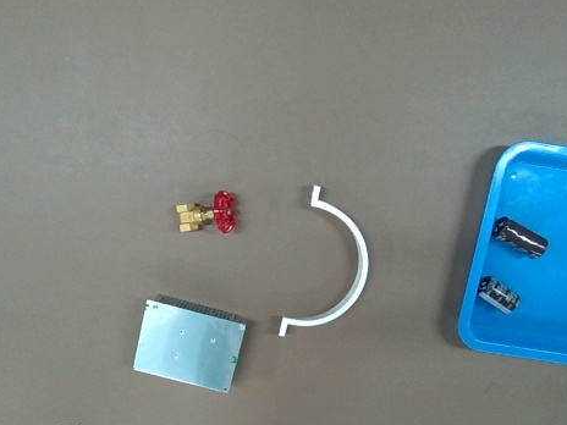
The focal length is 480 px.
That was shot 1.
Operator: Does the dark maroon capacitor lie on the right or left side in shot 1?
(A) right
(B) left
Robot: A
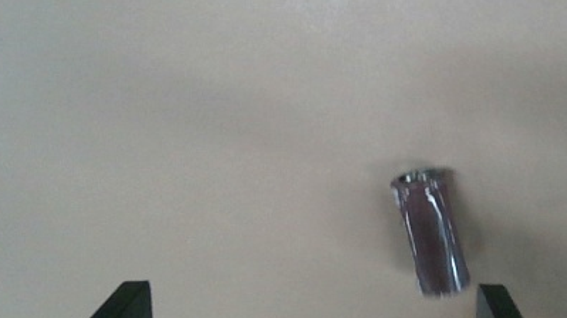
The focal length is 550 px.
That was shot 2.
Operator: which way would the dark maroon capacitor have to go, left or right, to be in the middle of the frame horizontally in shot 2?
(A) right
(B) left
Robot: B
